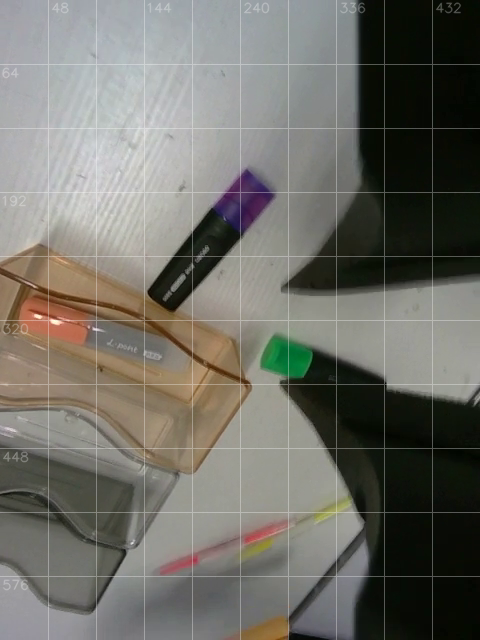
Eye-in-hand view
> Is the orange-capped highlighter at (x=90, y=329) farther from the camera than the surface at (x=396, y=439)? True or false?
True
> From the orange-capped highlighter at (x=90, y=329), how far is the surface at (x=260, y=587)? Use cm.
34.0
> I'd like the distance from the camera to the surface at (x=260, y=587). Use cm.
41.4
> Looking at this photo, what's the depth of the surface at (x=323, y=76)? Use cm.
23.2
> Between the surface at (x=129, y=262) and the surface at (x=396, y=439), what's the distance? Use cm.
22.8
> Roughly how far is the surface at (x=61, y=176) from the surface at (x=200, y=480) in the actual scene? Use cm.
26.5
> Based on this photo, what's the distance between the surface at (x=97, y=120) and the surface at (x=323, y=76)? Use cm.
13.7
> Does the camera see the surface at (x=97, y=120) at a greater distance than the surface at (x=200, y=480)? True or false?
False
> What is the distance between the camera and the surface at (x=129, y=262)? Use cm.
26.5
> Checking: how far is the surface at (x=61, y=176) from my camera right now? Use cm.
23.9
